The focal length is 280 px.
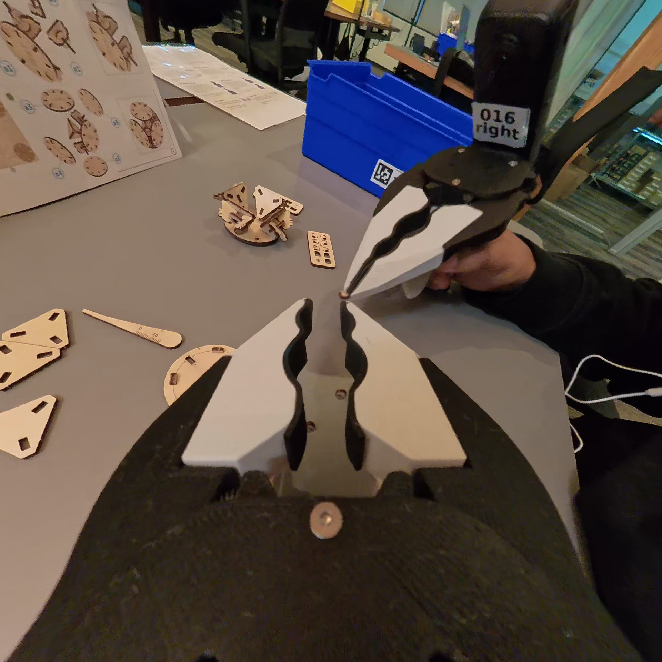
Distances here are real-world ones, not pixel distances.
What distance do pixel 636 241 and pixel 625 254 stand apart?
17.8 cm

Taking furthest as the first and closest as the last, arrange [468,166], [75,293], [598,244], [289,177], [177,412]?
1. [598,244]
2. [289,177]
3. [468,166]
4. [75,293]
5. [177,412]

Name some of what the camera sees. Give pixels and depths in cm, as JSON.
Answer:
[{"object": "slim tapered wooden gauge stick", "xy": [136, 331], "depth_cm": 17.4}, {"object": "blue plastic bin", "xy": [377, 118], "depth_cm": 33.8}, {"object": "grey tabletop", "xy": [185, 257], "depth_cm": 22.7}, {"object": "round slotted plywood disc", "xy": [185, 366], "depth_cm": 17.0}]

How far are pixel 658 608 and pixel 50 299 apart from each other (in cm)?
37.5

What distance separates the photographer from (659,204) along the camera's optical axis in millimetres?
3833

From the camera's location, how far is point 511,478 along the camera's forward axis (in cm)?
6.1

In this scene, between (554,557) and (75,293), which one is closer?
(554,557)

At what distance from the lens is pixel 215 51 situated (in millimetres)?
2553

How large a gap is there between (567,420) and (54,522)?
1.158ft

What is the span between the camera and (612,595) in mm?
153

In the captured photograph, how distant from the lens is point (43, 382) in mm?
146

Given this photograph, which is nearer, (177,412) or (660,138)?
(177,412)

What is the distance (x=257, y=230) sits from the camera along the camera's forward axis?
268mm

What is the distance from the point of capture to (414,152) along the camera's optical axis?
34.4 cm

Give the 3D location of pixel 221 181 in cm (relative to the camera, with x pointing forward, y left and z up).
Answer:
(30.9, 12.2, 16.7)

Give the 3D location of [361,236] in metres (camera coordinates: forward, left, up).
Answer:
(0.330, -0.036, 0.113)

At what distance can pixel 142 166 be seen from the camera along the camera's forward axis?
10.84 inches

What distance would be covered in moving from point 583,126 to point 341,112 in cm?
200.2
